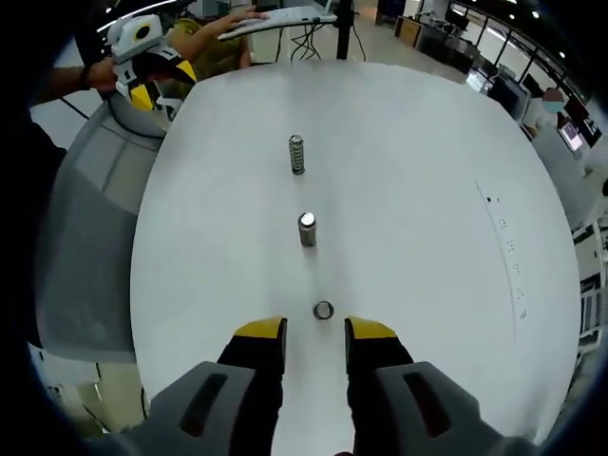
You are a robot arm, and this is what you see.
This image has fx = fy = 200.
Measured in 3D, the distance from the spot at (x=430, y=203) to the spot at (x=163, y=294) is 37.2 cm.
The image puts the spot at (x=475, y=195) at a depth of 25.2 cm.
The camera depth at the spot at (x=335, y=315) is 19.2 cm.
The spot at (x=366, y=218) lies at roughly 23.2 cm from the camera.
The camera is separated from the spot at (x=212, y=136) by 28.7 cm.
The front-to-back separation from the spot at (x=163, y=294) back to the spot at (x=450, y=238) is 3.0 cm.
